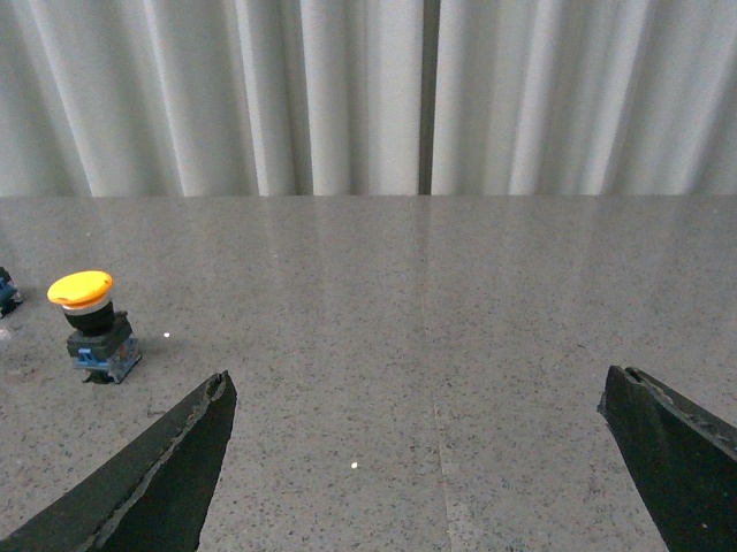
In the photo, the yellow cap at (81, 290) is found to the left of the gripper.
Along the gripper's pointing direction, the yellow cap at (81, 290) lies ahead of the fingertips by 18.3 cm.
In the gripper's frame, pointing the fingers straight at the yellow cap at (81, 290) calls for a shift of 20.0 cm to the left and 8.7 cm down.
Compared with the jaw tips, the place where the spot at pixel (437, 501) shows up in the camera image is lower.
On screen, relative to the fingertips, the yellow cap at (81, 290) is higher.
